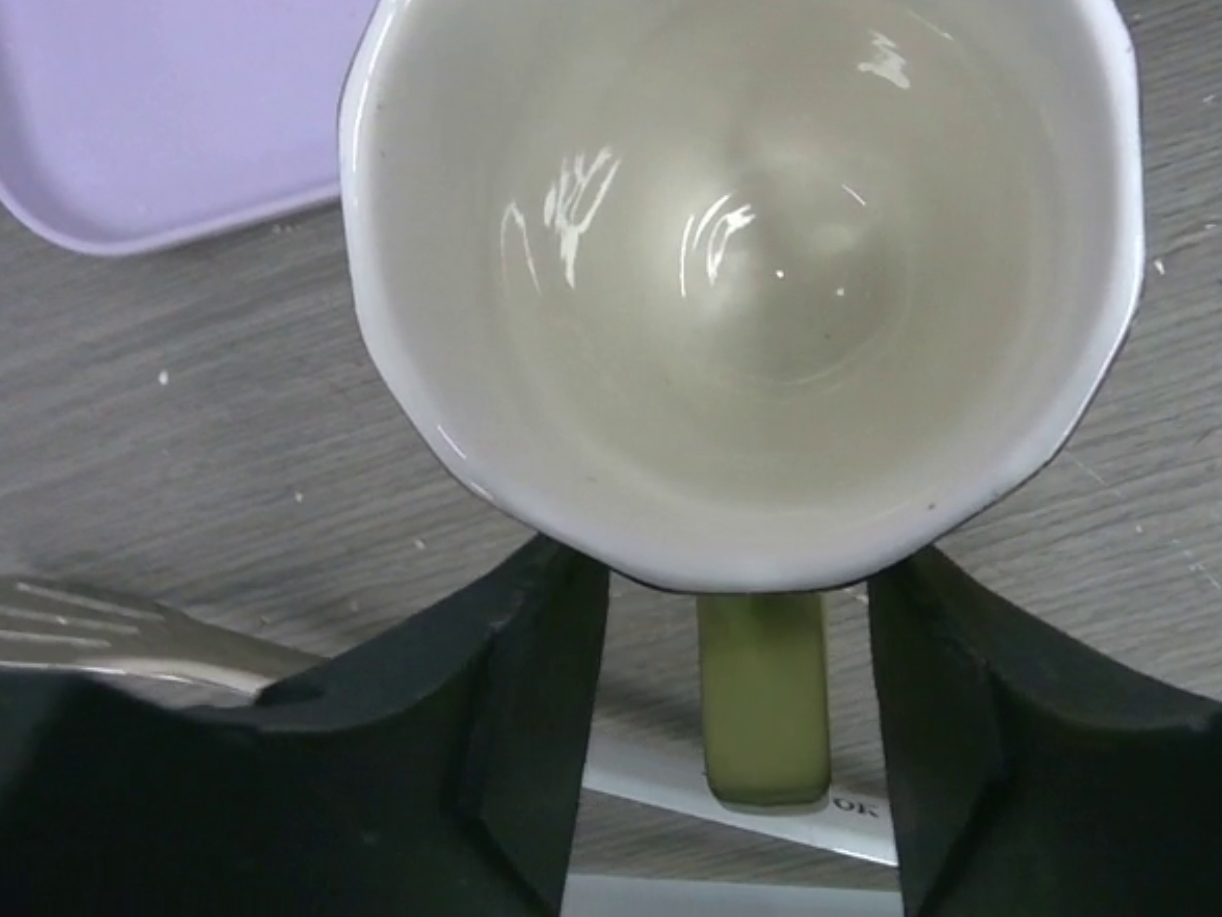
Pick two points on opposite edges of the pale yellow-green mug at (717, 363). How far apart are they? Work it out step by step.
Real size ≈ 7.3 cm
Edges: (377, 363), (1106, 363)
Size in the image = 1106 - 377 = 729 px
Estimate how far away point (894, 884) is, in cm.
21.2
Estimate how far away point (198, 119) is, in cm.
21.3
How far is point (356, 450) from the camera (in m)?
0.218
